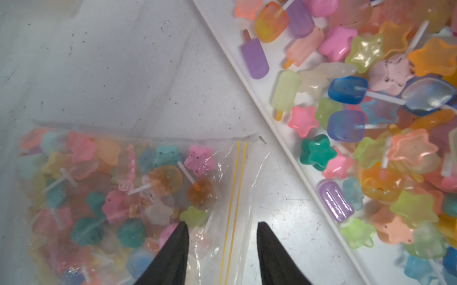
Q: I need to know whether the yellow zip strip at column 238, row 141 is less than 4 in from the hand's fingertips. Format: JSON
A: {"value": true}
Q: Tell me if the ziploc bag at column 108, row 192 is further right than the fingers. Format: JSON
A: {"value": false}
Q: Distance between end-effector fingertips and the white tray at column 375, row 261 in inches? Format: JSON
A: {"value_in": 4.8}
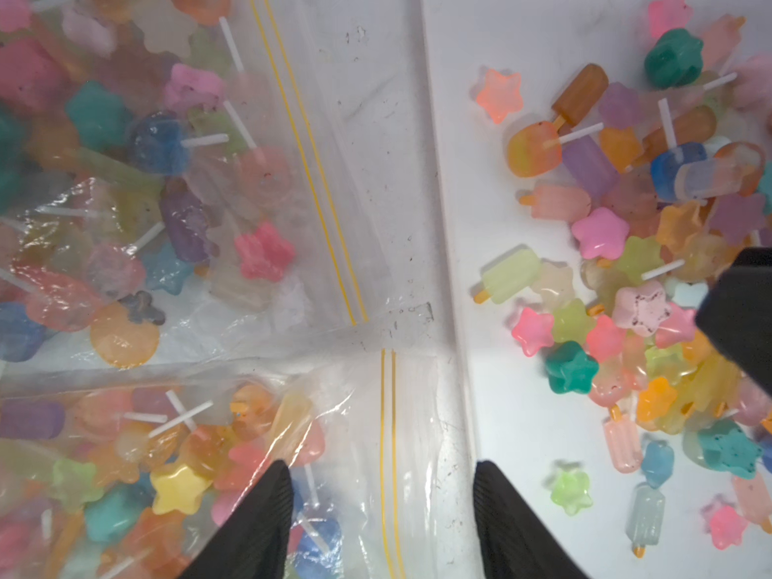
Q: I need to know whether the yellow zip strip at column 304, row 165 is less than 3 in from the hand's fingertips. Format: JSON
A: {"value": false}
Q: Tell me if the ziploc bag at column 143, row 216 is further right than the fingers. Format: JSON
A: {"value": false}
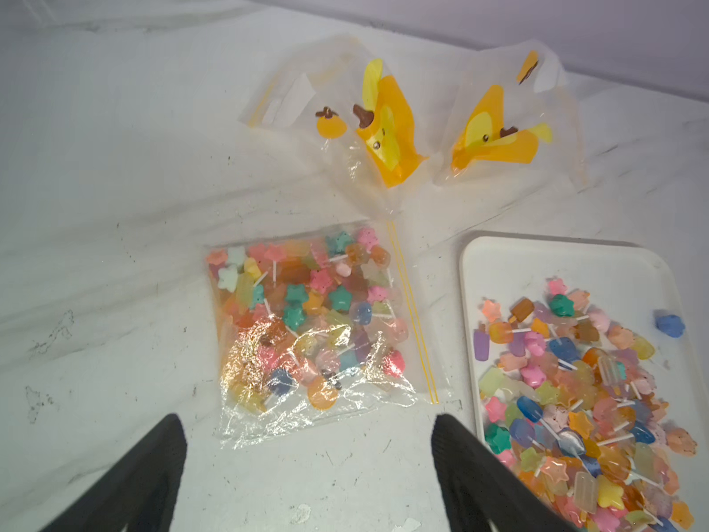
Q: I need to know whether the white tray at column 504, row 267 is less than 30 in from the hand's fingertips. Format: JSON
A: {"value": true}
